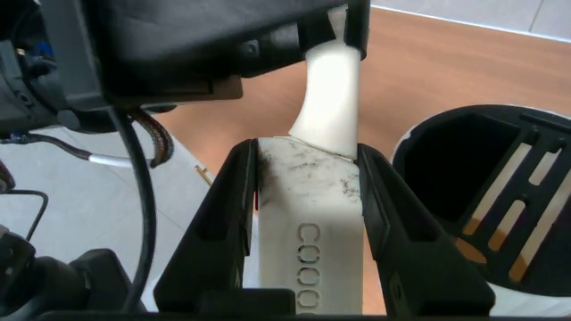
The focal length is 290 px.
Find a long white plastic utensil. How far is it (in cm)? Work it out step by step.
Position in the image: (330, 80)
Edges: (321, 148), (344, 44)
Size in the image = sqrt((344 - 321)**2 + (148 - 44)**2) = 107 px
Actual size ~ 4.3 cm
Depth = focal length * actual size / size in the image = 290 * 4.3 / 107 = 11.7 cm
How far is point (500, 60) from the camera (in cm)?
52.5
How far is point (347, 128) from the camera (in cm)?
12.4
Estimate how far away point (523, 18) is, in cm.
53.4
